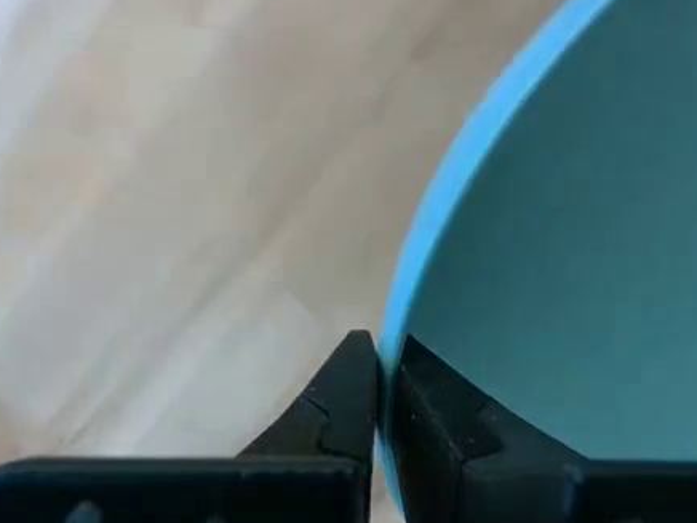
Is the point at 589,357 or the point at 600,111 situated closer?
the point at 600,111

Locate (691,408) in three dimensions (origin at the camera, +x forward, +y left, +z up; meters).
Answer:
(0.149, -0.099, -0.042)

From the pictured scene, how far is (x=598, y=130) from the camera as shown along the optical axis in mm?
108

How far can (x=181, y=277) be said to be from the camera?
0.232 meters

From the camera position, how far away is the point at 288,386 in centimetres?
23.8

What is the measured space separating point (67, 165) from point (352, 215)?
12.7 cm

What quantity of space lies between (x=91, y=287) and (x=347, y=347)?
0.179m

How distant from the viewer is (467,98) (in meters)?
0.226

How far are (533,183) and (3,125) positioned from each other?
225 millimetres

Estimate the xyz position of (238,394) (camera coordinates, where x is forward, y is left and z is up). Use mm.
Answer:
(238, 51, -61)

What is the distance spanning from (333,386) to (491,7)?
0.203 meters

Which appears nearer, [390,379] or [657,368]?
[390,379]

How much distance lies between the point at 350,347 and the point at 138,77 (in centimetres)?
18.3

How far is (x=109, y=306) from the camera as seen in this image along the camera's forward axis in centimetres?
23.2

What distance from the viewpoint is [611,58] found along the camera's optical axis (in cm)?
10.1

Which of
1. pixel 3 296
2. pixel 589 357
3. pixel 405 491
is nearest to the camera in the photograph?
pixel 405 491

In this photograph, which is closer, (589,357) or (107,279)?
(589,357)

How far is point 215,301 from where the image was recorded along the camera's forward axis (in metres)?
0.233

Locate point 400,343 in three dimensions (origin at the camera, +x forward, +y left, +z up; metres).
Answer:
(0.095, -0.009, -0.015)

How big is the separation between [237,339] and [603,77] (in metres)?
0.182

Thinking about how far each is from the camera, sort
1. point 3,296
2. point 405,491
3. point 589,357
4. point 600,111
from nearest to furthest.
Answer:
point 405,491
point 600,111
point 589,357
point 3,296

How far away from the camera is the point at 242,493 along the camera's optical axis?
0.035 meters

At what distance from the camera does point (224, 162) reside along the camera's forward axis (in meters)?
0.227
